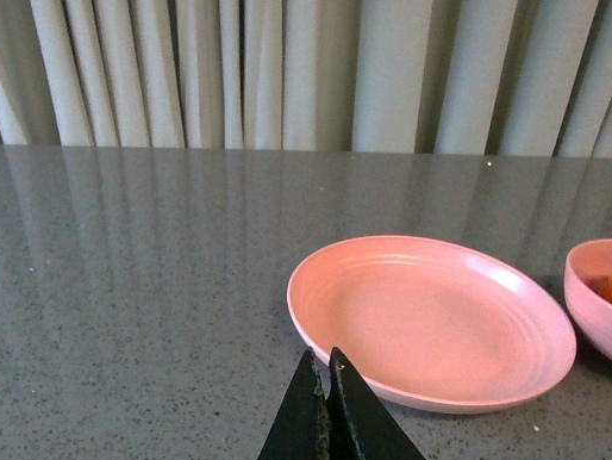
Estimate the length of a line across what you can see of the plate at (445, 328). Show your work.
Real size ~ 18.7 cm
Opposite edges: (287, 293), (574, 357)
Apparent size = sqrt((574 - 287)**2 + (357 - 293)**2) = 294 px
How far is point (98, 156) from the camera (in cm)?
69.5
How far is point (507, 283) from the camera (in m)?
0.38
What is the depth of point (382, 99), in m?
0.69
